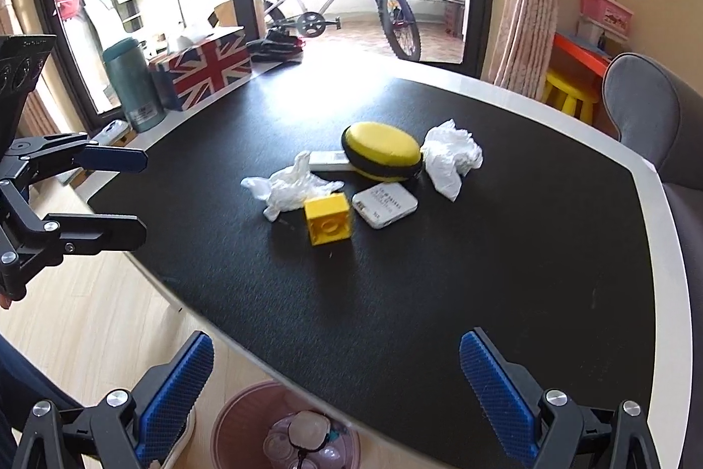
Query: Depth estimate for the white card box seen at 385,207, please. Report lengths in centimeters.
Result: Looks like 25.2 centimeters.
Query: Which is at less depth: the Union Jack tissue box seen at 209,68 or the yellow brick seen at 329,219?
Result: The yellow brick is in front.
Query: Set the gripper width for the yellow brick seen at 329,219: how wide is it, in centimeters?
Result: Looks like 3.4 centimeters.
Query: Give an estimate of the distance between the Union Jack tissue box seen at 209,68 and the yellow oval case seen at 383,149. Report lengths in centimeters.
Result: The distance is about 37.0 centimeters.
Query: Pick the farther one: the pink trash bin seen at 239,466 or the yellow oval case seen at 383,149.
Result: I'd go with the pink trash bin.
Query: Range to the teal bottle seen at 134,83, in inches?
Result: Looks like 13.7 inches.
